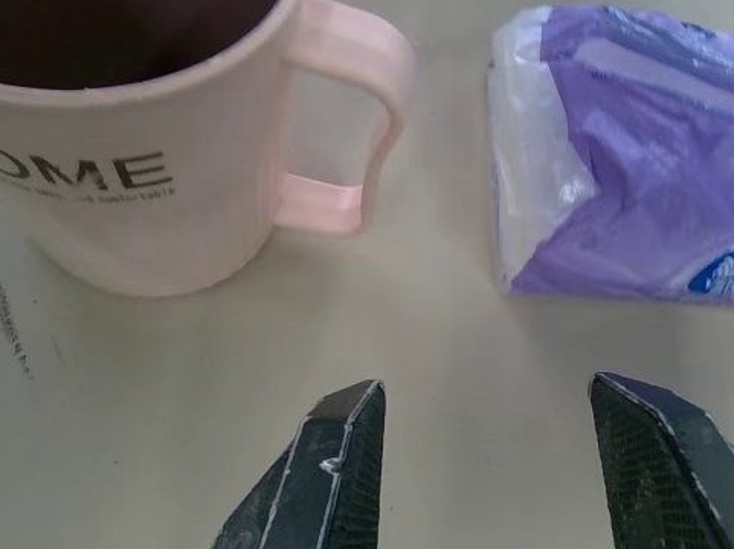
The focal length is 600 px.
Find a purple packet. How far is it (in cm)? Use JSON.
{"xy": [695, 180], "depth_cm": 17.0}
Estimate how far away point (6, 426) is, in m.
0.156
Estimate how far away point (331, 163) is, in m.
0.198
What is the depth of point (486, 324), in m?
0.196
